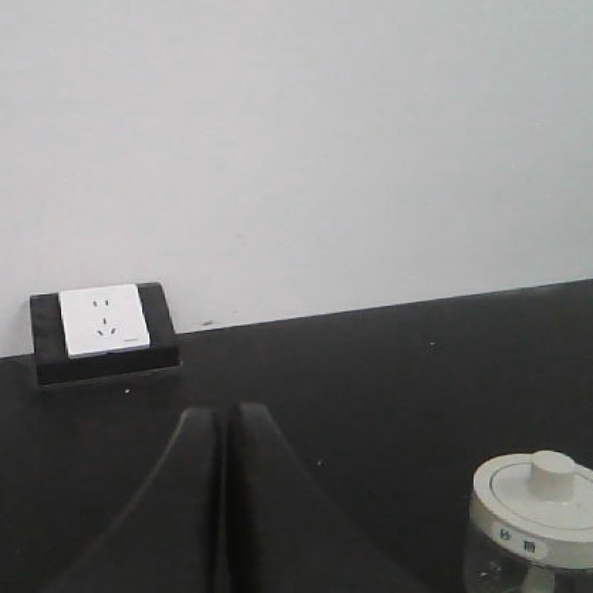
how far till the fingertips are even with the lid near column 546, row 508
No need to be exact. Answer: 20 centimeters from the fingertips.
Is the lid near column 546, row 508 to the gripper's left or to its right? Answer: Hmm, right.
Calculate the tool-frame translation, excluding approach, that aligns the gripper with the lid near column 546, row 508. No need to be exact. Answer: It's 17 centimeters to the right and 18 centimeters down in the gripper's frame.
